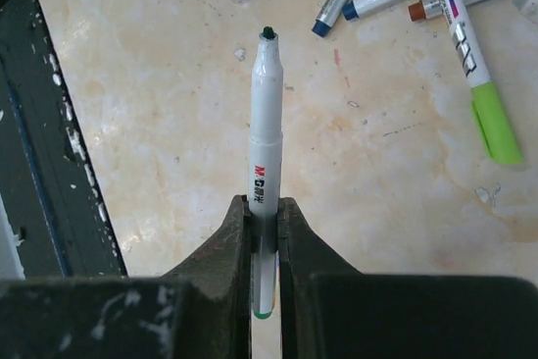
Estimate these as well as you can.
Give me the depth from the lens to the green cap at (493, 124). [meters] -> 0.188 meters.
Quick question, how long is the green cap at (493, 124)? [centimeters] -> 4.1 centimeters.
